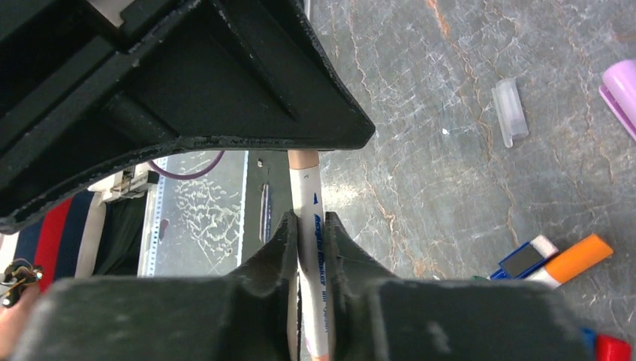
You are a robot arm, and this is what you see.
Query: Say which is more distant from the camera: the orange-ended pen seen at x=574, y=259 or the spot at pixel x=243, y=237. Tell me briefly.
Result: The spot at pixel x=243, y=237 is further away.
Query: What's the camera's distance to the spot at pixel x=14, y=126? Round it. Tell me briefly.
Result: Estimated at 0.07 m.
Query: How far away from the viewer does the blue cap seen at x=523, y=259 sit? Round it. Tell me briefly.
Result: The camera is 0.19 m from the blue cap seen at x=523, y=259.
